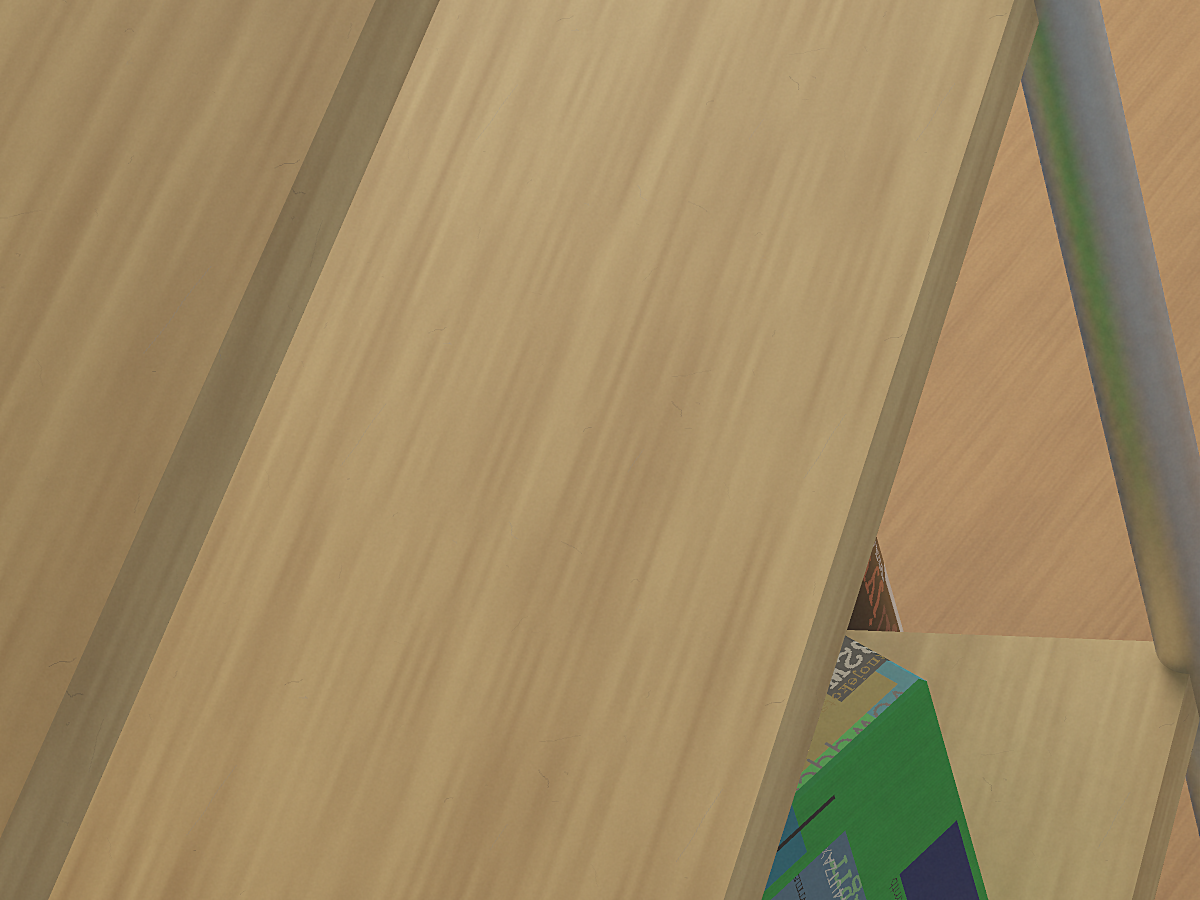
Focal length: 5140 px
In this image, the depth of the point at column 987, row 620 is roughly 45.2 inches.
From where the picture was taken, the point at column 862, row 628 is about 40.2 inches away.
The camera's distance to the point at column 907, row 465 comes out to 46.9 inches.
Looking through the camera, the point at column 783, row 142 is about 30.1 inches away.
